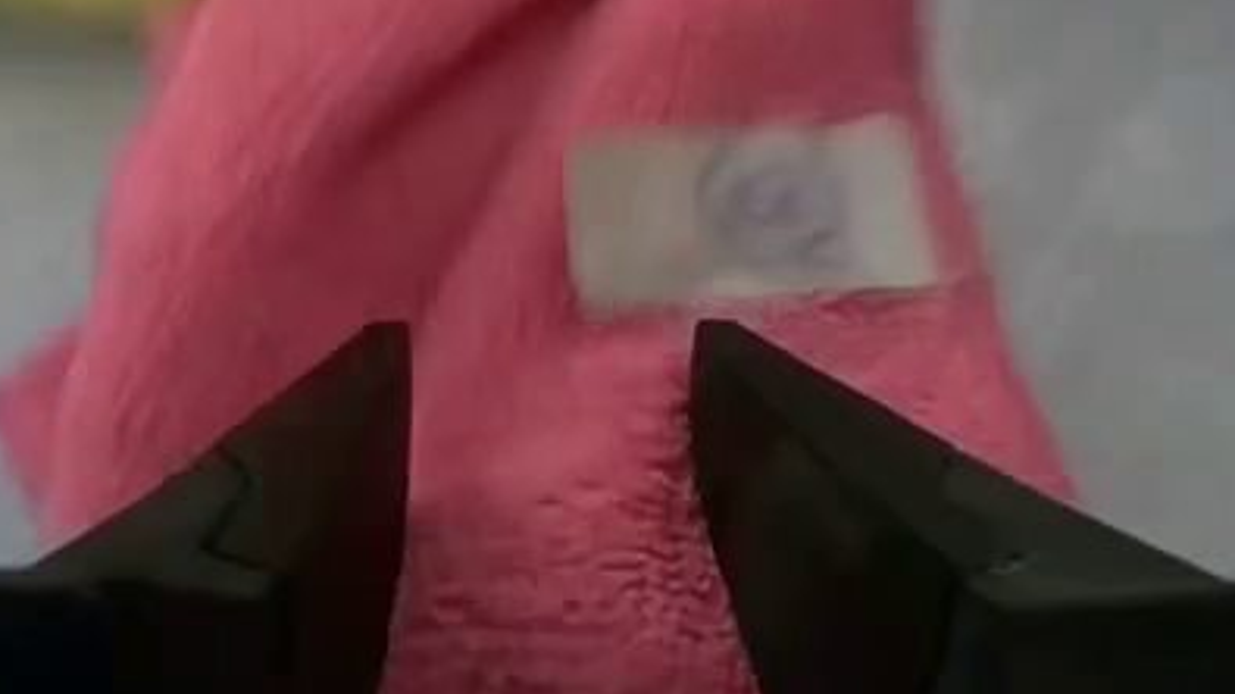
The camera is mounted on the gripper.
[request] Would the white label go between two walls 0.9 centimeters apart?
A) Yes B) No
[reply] B
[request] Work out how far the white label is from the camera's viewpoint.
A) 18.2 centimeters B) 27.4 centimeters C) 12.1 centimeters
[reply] C
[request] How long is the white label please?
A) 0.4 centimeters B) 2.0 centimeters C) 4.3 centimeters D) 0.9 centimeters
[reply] C
